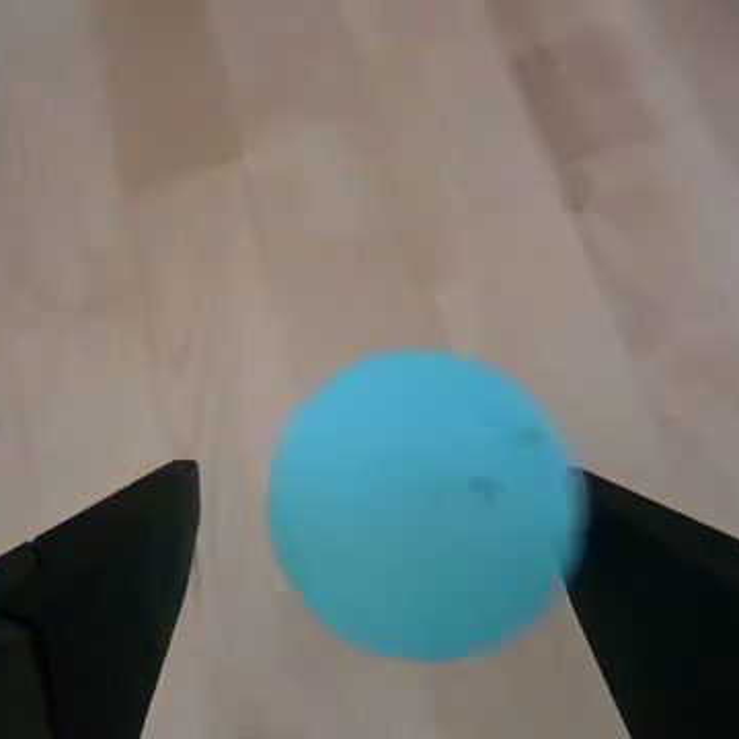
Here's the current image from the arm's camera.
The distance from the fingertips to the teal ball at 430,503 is 0.8 inches.
